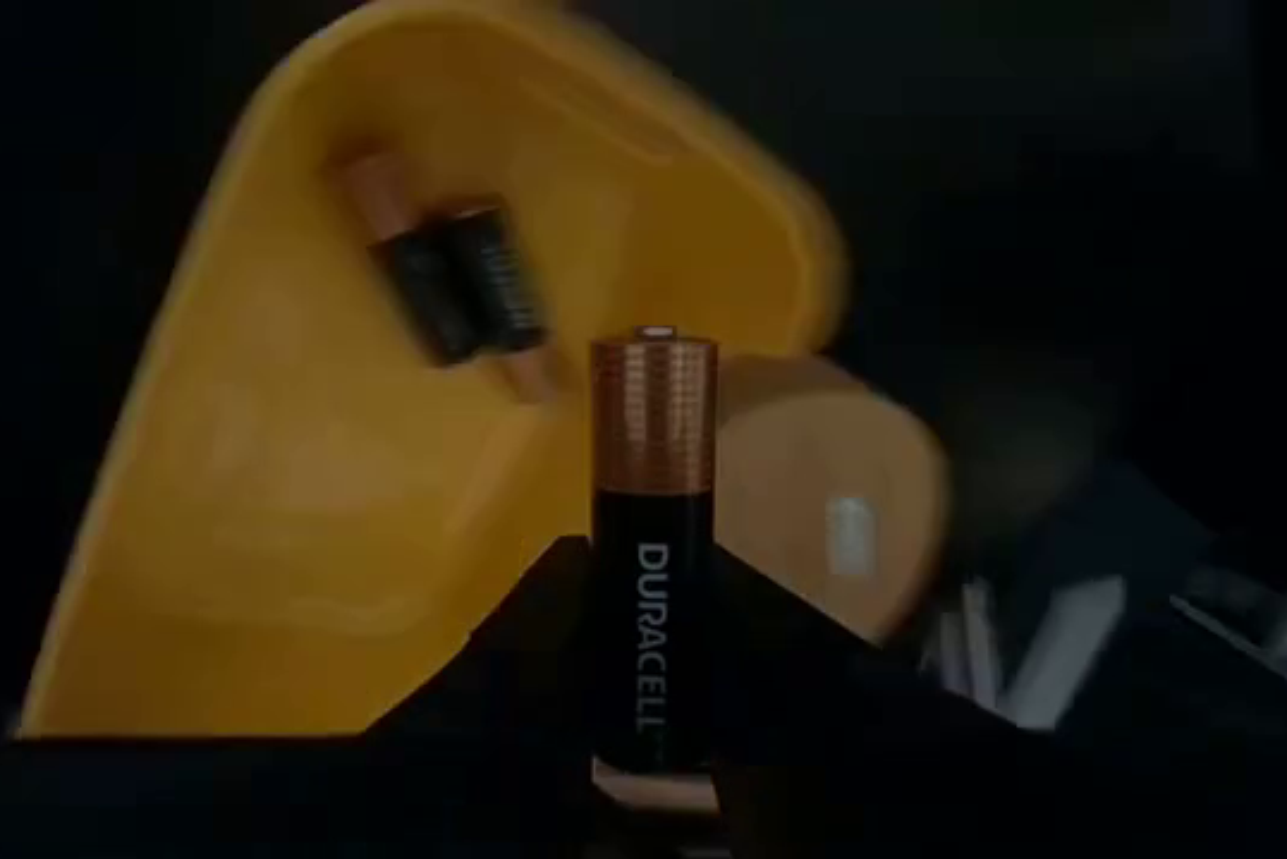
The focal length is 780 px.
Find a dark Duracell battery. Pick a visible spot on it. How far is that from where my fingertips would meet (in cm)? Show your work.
Where the fingertips would meet: pixel (634, 573), depth ~ 11.0 cm
Dark Duracell battery: pixel (656, 367), depth ~ 9.0 cm
Forward = object depth - fingertip depth = 9.0 - 11.0 = -2.0 cm
Right of the fingertips ~ 0.1 cm
Down from the fingertips ~ -2.7 cm
Total distance = sqrt(forward**2 + right**2 + down**2) = sqrt((-2.0)**2 + 0.1**2 + (-2.7)**2) = 3.4 cm
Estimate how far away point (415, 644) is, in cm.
20.2
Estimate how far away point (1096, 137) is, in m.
0.241
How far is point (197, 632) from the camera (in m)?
0.180
